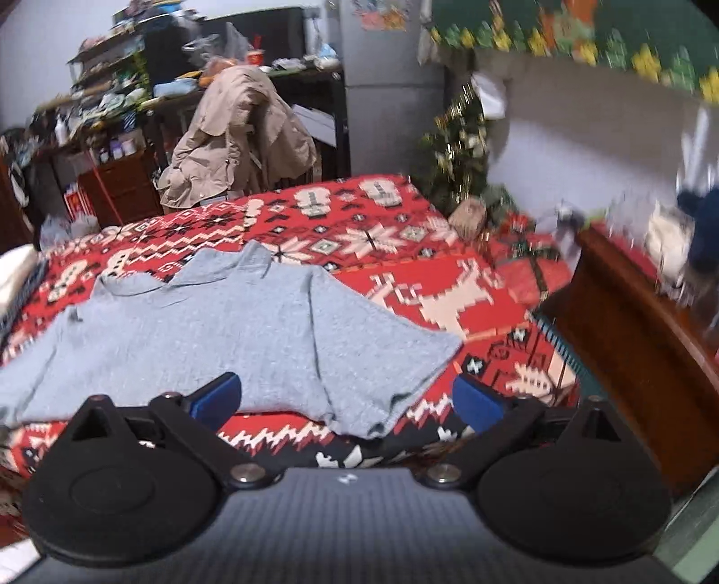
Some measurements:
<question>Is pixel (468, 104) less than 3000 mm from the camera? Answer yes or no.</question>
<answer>Yes</answer>
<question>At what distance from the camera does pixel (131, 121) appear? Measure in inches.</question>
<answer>53.2 in</answer>
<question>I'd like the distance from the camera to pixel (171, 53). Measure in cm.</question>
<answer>119.6 cm</answer>
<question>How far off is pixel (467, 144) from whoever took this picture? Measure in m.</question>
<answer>1.297 m</answer>
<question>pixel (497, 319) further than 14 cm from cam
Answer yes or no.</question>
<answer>Yes</answer>
